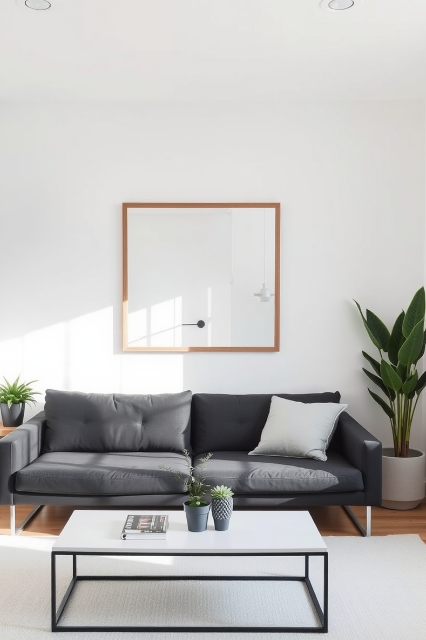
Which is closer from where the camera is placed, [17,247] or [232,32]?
[232,32]

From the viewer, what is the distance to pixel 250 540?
2.69 metres

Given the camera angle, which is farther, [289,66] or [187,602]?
[289,66]

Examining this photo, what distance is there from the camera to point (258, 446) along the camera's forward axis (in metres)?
4.05

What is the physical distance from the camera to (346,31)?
11.1 ft

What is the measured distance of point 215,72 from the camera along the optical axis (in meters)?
3.98

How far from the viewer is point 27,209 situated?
4622 mm

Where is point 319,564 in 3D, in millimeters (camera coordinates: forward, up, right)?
(3281, -1251, 547)

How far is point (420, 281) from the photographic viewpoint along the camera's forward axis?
4664 millimetres

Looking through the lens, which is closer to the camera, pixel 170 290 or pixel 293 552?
pixel 293 552

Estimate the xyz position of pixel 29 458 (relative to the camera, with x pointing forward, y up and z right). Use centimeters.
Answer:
(380, -82, -109)

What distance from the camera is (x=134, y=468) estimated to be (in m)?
3.68

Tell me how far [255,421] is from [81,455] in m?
1.16

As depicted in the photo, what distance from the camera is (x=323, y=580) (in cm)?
303

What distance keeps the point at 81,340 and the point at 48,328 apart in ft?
0.82

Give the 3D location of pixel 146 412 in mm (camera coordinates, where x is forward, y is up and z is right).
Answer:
(4212, -607, -438)

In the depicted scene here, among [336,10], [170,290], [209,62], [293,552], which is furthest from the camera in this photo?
[170,290]

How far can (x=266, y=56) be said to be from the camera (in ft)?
12.2

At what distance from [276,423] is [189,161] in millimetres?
1947

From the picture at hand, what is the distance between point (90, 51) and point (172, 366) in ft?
7.01

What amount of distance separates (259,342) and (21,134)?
2.26 m

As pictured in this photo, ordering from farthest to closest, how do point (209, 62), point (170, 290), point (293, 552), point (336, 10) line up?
point (170, 290), point (209, 62), point (336, 10), point (293, 552)

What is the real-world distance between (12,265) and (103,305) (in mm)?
721
